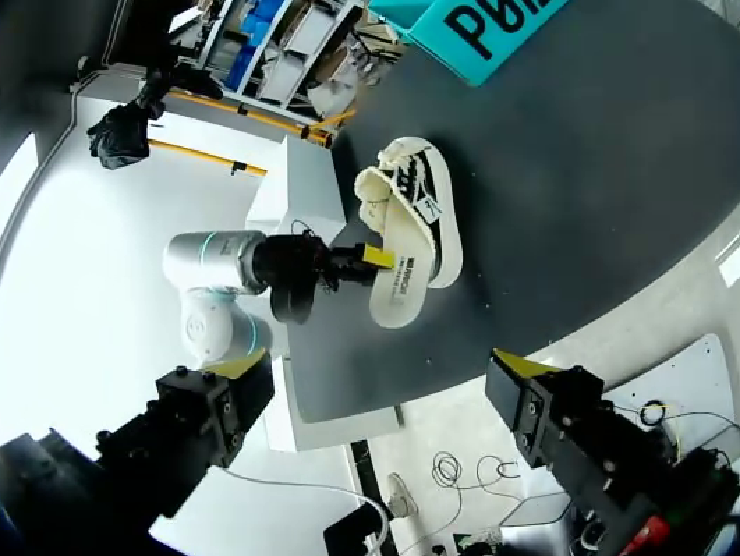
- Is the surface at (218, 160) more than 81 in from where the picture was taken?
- Nope.
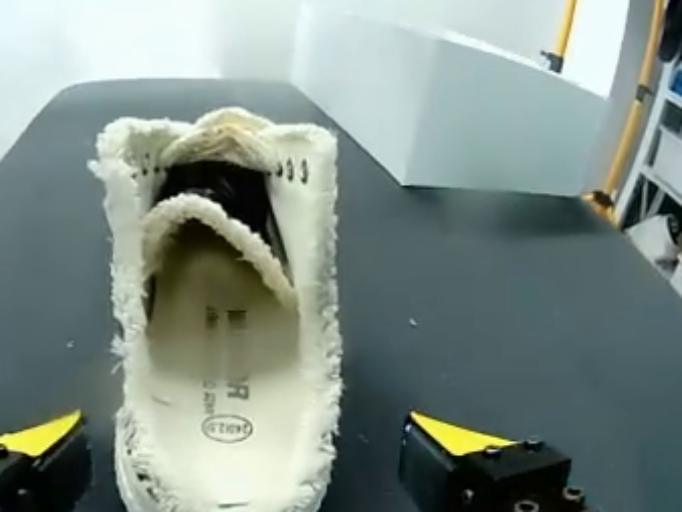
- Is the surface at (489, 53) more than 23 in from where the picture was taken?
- Nope.
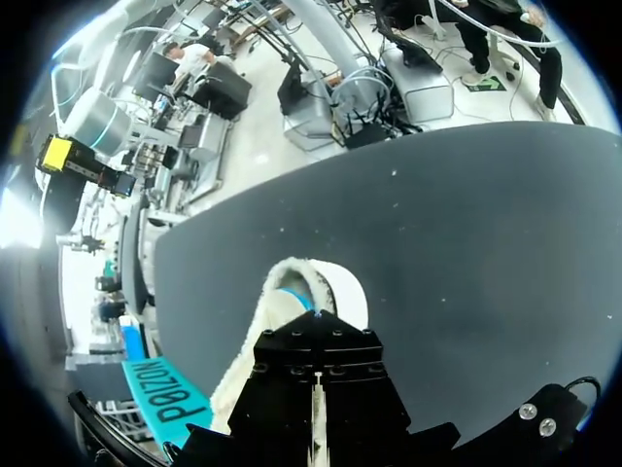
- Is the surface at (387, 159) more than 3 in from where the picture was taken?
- Yep.
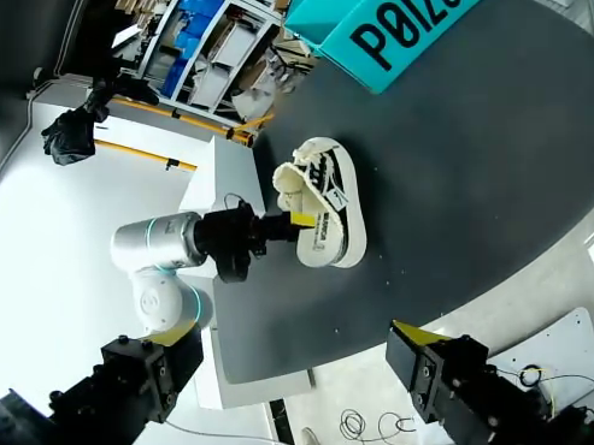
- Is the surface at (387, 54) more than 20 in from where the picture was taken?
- Nope.
